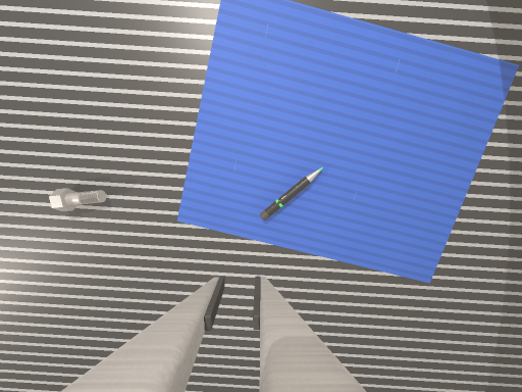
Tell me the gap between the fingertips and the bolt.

28.0 cm

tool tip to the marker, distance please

18.5 cm

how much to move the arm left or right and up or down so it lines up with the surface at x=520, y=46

right 31.1 cm; up 19.4 cm

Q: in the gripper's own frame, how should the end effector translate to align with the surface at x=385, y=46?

right 15.5 cm; up 19.5 cm

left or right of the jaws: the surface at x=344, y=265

right

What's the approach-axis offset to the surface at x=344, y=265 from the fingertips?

19.5 cm

